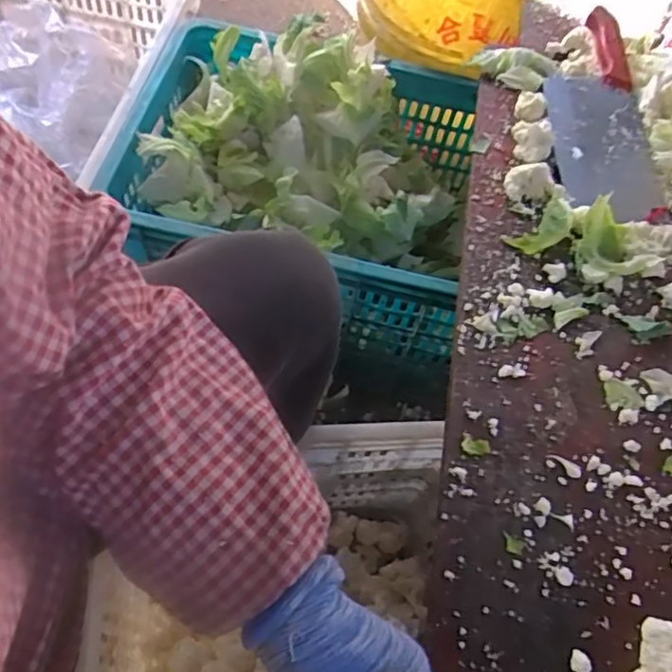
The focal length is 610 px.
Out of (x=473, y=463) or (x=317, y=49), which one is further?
(x=317, y=49)

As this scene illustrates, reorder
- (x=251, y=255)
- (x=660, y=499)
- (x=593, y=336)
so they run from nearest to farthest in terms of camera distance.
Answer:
1. (x=251, y=255)
2. (x=660, y=499)
3. (x=593, y=336)

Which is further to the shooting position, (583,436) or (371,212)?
(371,212)

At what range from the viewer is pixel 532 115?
2.103 feet

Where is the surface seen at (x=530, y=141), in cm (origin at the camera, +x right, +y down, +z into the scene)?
(19.1, -19.1, 61.4)

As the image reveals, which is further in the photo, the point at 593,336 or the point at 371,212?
the point at 371,212

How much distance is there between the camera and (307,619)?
11.36 inches

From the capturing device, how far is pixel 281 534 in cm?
29.2

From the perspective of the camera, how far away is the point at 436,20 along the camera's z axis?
1024 millimetres

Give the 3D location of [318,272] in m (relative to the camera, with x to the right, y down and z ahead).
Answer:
(-0.011, -0.041, 0.397)

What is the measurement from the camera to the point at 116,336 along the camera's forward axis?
0.953 feet

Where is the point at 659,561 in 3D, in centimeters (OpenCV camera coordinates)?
(22.5, 15.7, 42.4)

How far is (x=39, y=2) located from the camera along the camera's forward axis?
943 millimetres

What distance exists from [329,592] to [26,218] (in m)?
0.221

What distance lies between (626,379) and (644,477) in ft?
0.267

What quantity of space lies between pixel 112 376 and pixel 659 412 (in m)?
0.407

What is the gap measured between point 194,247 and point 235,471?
16.4 cm

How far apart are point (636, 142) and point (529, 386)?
30.2 cm

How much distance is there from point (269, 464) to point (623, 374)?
327 mm

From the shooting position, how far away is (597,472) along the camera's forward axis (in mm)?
452

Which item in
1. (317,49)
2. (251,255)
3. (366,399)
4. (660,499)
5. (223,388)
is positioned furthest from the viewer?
(366,399)

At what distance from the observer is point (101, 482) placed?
29.8 centimetres

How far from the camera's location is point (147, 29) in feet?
3.128
